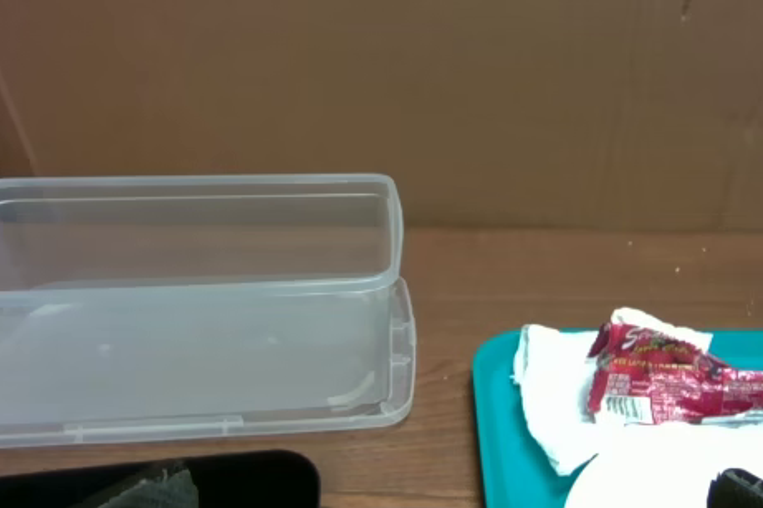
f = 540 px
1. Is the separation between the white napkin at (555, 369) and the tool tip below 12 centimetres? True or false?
False.
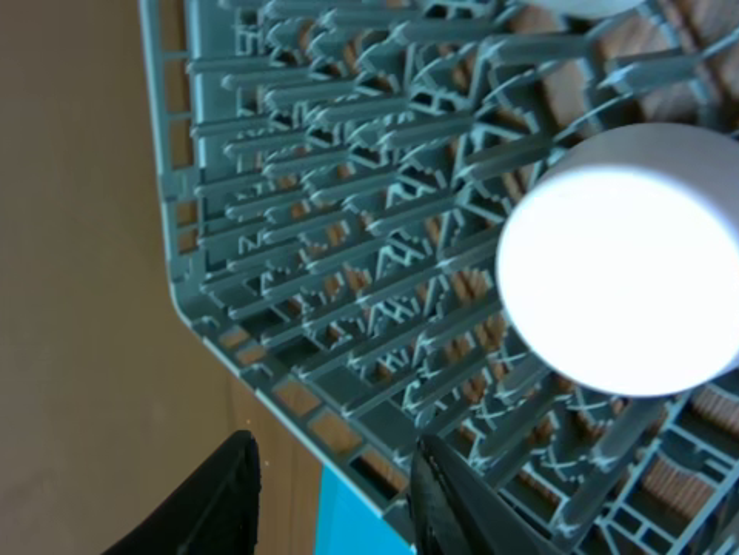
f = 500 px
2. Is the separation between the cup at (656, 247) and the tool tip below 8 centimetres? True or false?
False.
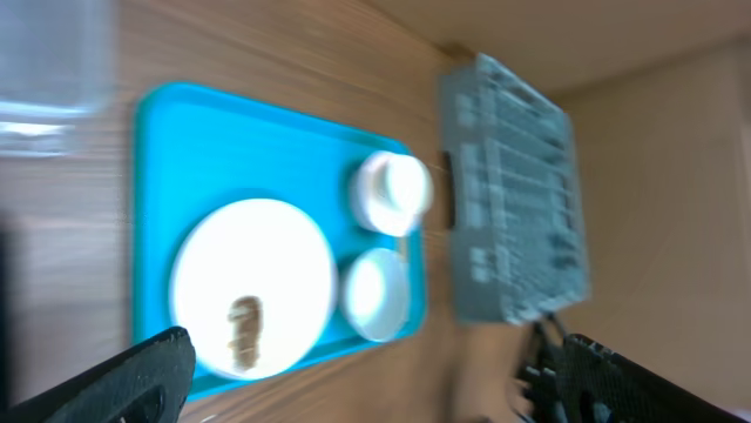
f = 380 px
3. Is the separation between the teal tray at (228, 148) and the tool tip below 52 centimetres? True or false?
True.
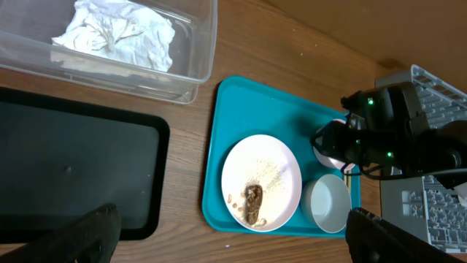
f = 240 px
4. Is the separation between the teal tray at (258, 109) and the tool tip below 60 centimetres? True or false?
True.
